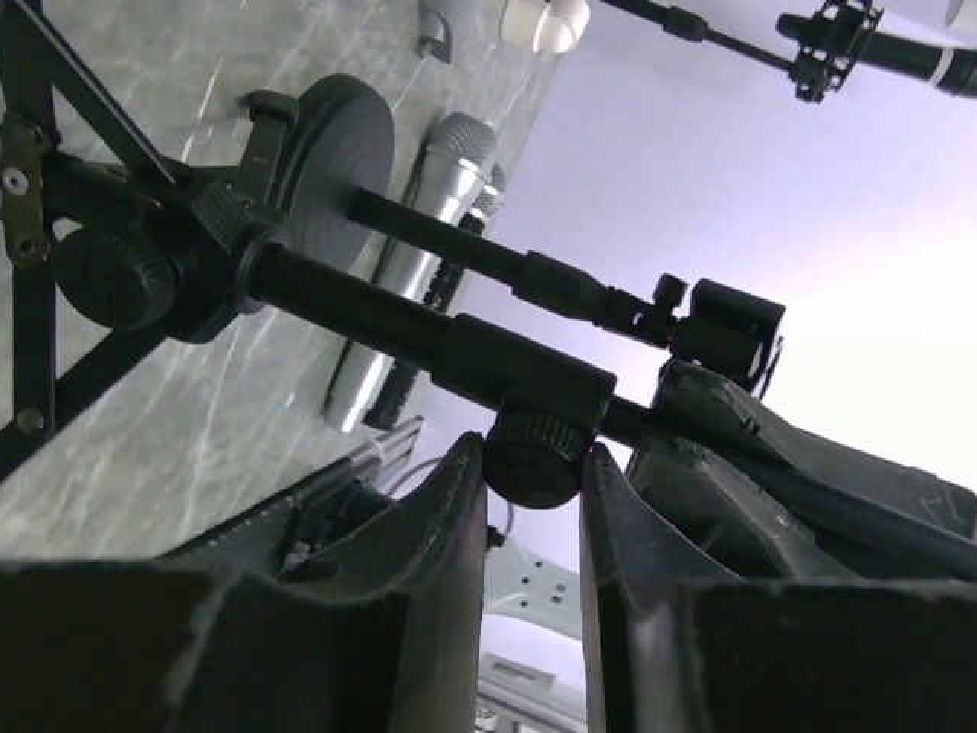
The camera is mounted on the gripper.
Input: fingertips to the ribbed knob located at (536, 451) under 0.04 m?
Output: yes
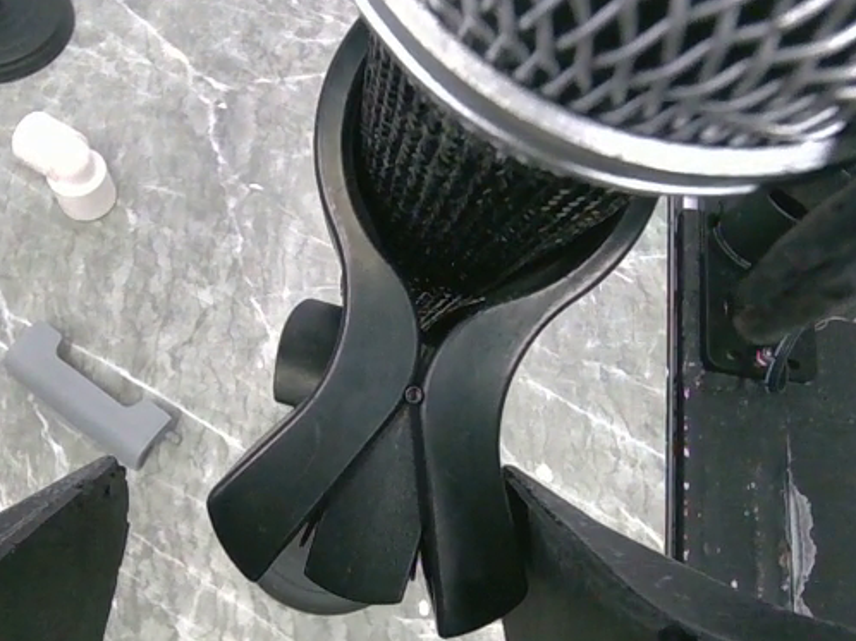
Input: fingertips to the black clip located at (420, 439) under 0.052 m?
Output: yes
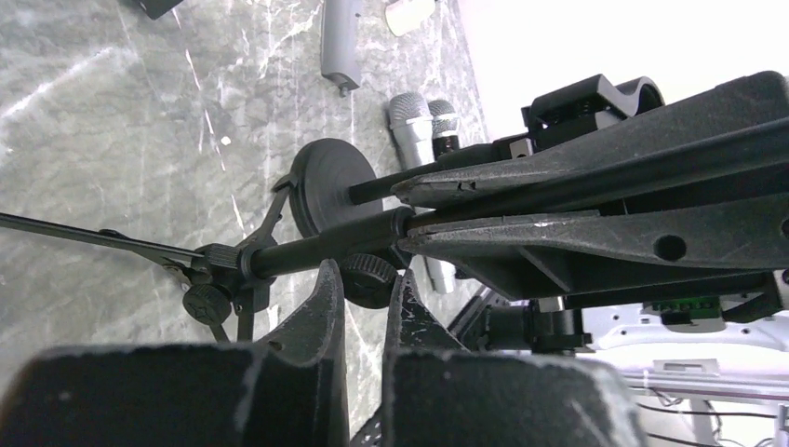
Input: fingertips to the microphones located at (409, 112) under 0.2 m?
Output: no
